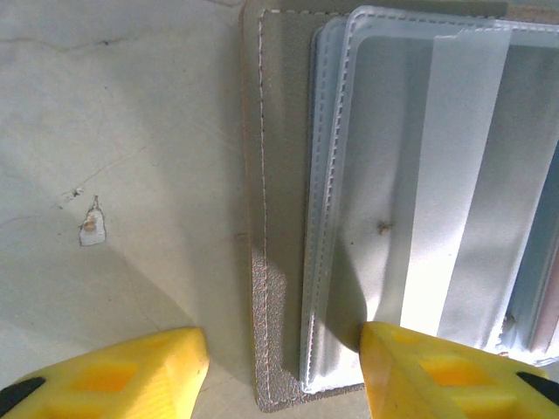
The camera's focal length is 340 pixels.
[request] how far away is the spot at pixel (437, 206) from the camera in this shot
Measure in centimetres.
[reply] Approx. 8.3 cm
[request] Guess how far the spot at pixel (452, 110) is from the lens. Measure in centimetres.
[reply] Approx. 7.4 cm
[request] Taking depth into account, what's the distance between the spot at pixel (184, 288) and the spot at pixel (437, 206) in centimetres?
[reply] Approx. 6.5 cm
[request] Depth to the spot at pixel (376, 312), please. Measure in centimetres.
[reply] Approx. 9.2 cm
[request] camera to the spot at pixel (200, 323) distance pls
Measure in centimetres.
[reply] Approx. 8.9 cm
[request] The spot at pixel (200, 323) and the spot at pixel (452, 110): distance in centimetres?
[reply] Approx. 7.9 cm
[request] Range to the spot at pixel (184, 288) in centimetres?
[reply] Approx. 8.5 cm
